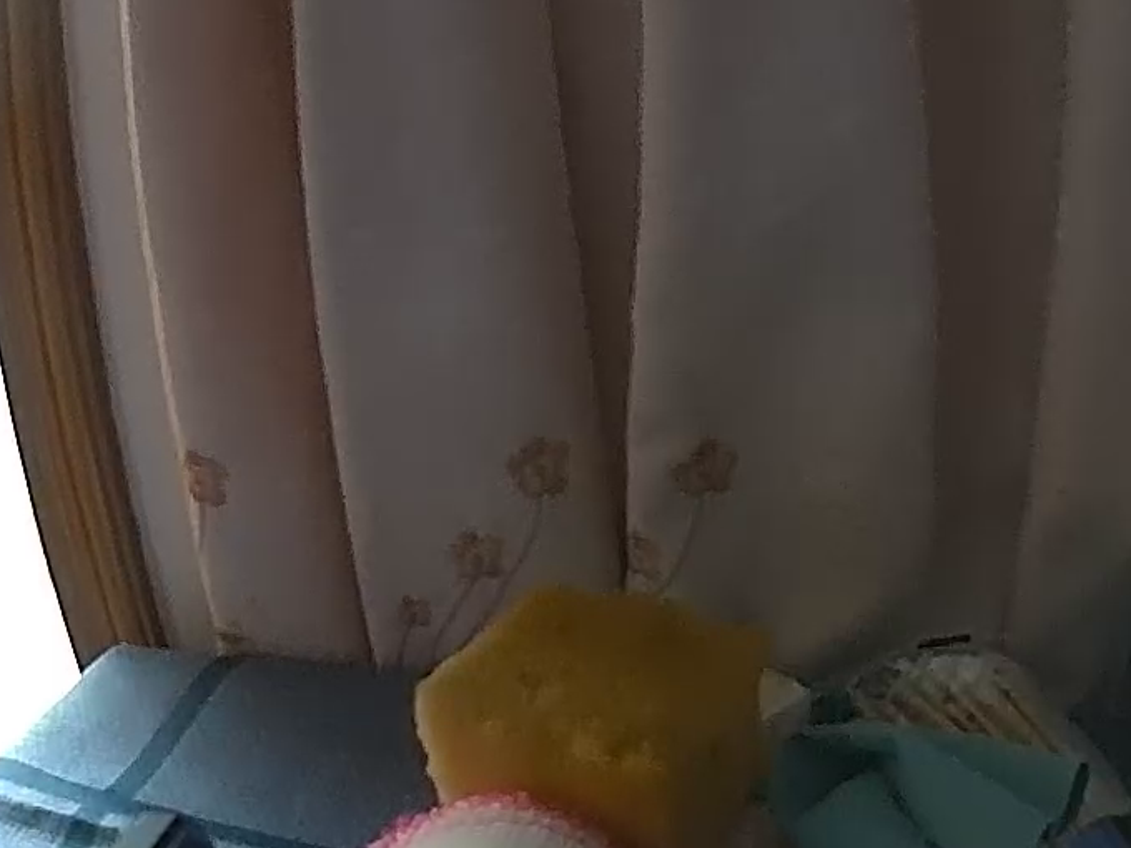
Question: After a horizontal flip (left swapped with right), which half of the image would the teal cloth seen at [920, 835] be in, left or right?
Answer: Left

Question: To hide the teal cloth seen at [920, 835], which half of the photo should you cover, the left or right?
Answer: Right

